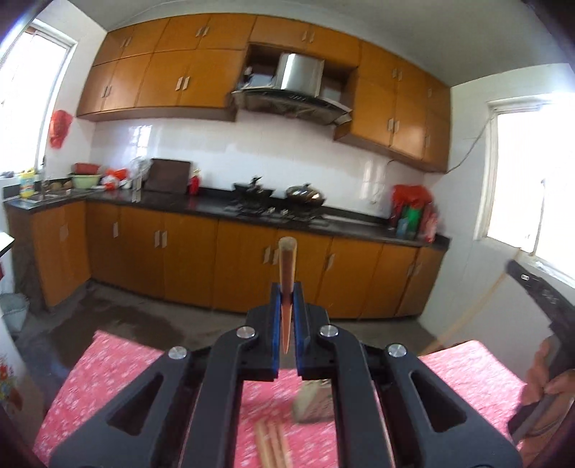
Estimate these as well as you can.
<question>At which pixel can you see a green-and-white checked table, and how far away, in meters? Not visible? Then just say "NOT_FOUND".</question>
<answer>NOT_FOUND</answer>
